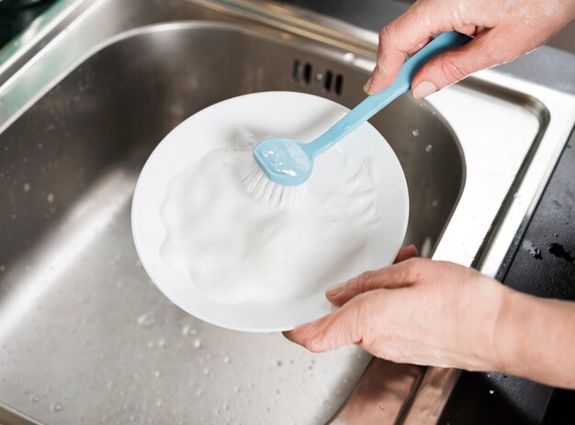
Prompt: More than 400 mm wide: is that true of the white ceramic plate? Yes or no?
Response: no

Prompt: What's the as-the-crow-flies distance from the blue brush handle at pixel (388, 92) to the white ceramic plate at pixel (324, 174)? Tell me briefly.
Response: roughly 84 mm

